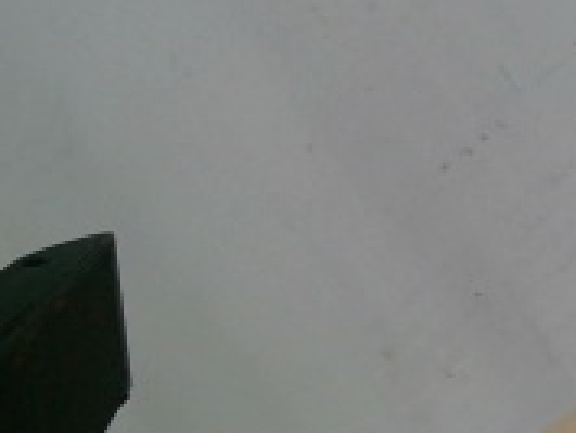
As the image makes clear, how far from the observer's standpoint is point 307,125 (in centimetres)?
29.7

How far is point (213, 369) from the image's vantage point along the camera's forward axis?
300mm

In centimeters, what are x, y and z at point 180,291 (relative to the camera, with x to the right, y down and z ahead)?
(-4.3, 3.1, 30.1)

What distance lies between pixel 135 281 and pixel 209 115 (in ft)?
0.25

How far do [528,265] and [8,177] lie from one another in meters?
0.22

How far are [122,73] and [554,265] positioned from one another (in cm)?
19.8

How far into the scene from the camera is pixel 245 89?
29.9 centimetres

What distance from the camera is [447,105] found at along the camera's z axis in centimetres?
29.3

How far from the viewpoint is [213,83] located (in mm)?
300

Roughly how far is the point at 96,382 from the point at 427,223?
0.22 meters

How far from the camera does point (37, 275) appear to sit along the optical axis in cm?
8.7

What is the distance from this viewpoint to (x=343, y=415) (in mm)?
296

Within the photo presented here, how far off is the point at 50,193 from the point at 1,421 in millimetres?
246

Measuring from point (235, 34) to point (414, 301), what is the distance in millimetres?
134

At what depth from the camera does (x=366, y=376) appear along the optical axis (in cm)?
29.5

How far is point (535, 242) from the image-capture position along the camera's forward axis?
0.29 m

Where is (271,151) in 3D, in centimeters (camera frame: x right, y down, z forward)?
(-0.6, -2.7, 29.8)

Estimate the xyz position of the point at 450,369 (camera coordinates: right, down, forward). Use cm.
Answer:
(6.9, 6.5, 29.3)
